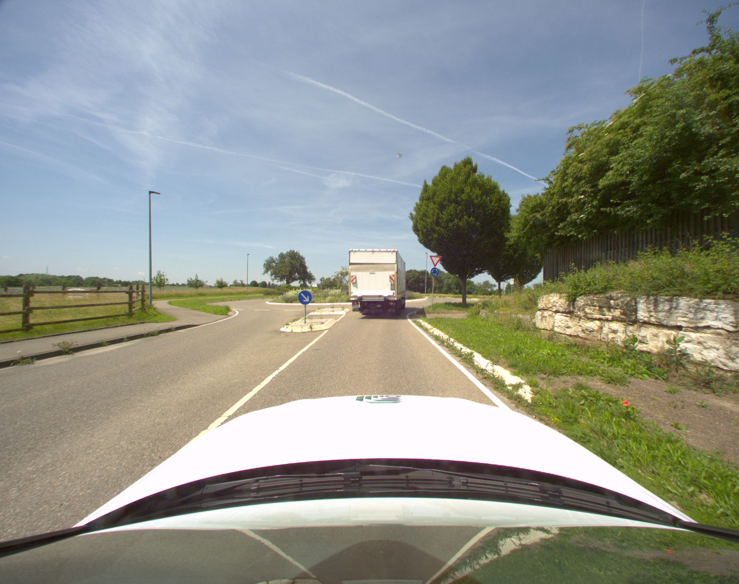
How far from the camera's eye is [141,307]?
1537 cm

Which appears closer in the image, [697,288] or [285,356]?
[697,288]

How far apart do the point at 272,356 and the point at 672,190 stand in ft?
30.0

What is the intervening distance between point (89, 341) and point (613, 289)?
43.9 feet

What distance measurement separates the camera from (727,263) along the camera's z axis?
421cm

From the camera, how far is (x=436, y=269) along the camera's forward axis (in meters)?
18.5

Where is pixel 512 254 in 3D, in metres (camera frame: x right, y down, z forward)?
(12.58, -3.25, 25.26)

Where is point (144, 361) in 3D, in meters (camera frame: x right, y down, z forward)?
(-5.17, 1.57, 6.21)

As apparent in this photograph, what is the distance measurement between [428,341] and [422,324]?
11.7 ft

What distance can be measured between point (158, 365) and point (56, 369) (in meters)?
1.94

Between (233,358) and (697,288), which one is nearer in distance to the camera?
(697,288)

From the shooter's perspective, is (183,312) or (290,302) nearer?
(183,312)

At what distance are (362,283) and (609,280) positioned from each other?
32.8ft

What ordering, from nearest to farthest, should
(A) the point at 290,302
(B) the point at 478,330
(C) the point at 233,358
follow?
(C) the point at 233,358 → (B) the point at 478,330 → (A) the point at 290,302

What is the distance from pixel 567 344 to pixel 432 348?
10.1 feet

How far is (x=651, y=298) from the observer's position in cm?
485

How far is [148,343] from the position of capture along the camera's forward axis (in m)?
8.44

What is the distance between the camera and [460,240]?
1797 centimetres

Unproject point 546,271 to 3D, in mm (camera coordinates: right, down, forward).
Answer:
(6923, -749, 11119)

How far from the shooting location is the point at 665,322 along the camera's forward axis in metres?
4.63

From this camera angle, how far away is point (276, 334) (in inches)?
388

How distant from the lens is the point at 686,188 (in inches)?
220

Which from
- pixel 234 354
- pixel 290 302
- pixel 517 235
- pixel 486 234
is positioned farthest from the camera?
pixel 290 302
